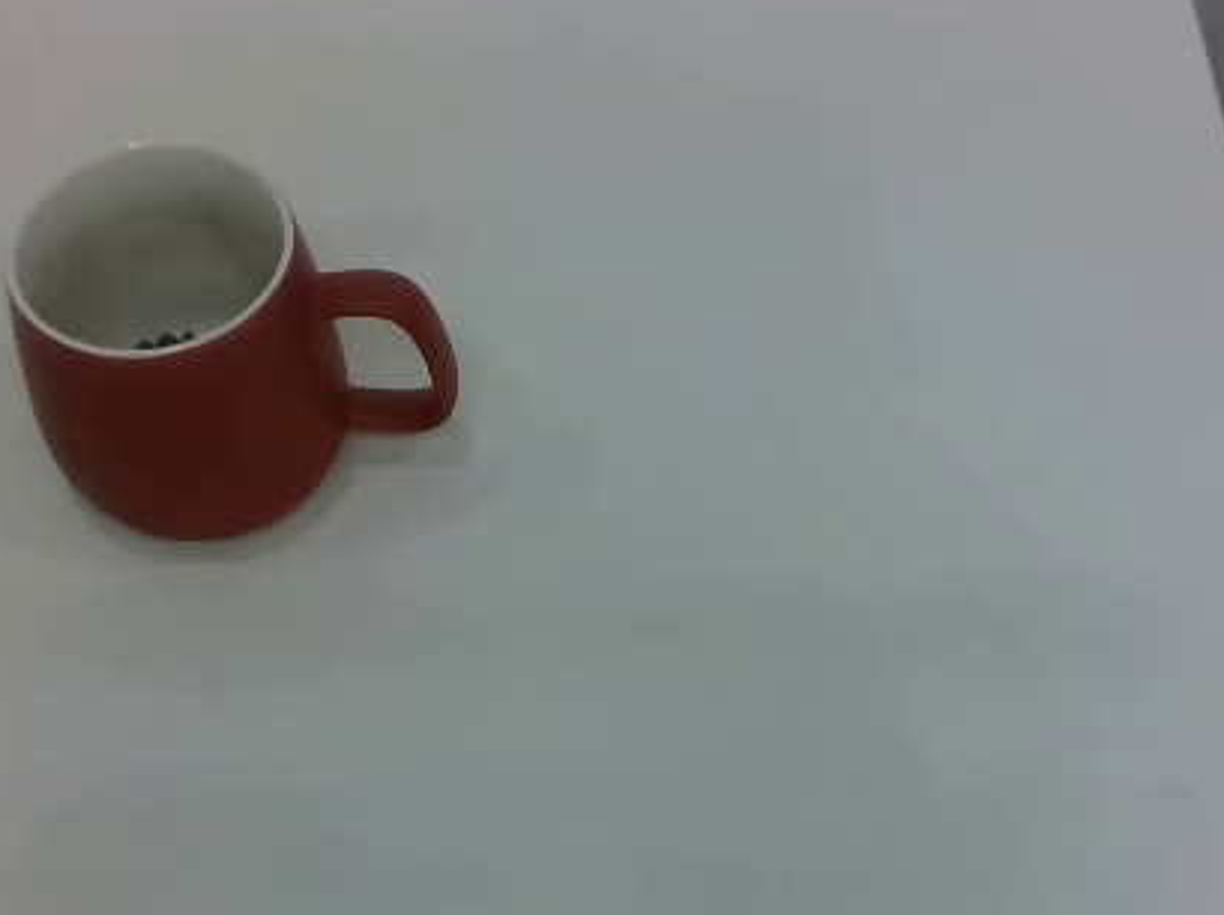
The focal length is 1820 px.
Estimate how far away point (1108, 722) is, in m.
0.53
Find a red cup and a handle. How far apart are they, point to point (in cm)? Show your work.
Red cup: at (172, 300), depth ≈ 59.6 cm
Handle: at (357, 291), depth ≈ 53.2 cm
Difference in the image plane ≈ 6.8 cm
Depth difference = 59.6 − 53.2 = 6.4 cm
Distance = √(difference in the image plane² + depth difference²) = √(6.8² + 6.4²) = 9.3 cm
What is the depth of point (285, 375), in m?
0.52
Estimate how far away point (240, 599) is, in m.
0.56
